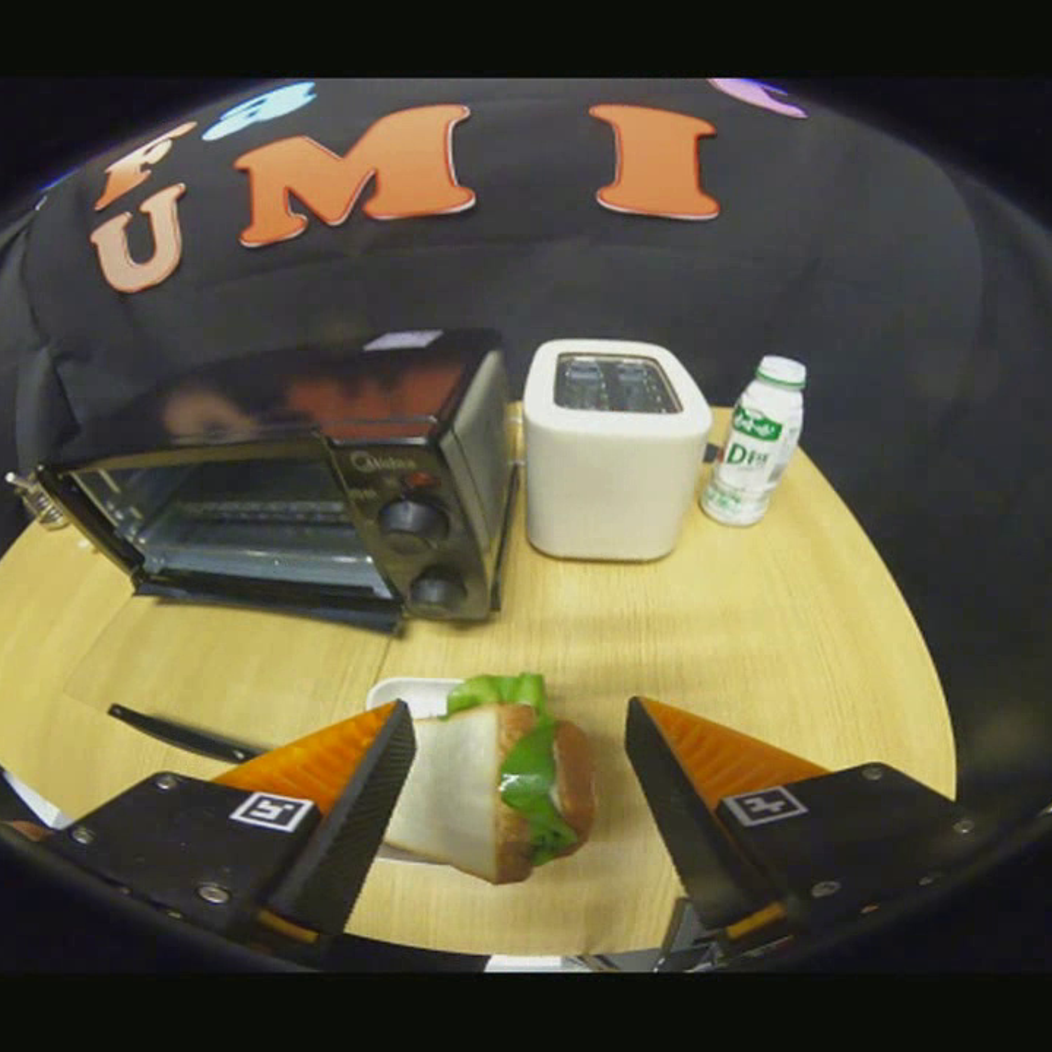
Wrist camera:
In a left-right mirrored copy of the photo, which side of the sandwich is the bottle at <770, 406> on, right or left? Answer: Left
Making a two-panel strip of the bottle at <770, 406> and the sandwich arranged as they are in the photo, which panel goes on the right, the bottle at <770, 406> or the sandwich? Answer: The bottle
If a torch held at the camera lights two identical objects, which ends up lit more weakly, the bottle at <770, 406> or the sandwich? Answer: The bottle
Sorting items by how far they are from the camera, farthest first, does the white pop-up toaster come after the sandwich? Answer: No
